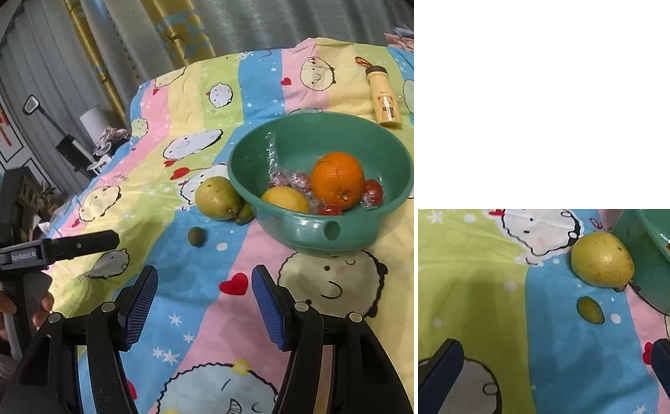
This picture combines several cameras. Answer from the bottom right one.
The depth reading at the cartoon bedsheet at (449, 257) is 18.2 centimetres.
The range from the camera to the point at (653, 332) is 23.4 centimetres.
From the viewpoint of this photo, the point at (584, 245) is 20.2 centimetres away.
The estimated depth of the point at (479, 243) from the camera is 20.1 centimetres.
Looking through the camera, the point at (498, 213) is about 22.7 centimetres away.
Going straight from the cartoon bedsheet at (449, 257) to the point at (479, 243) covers 3.4 centimetres.
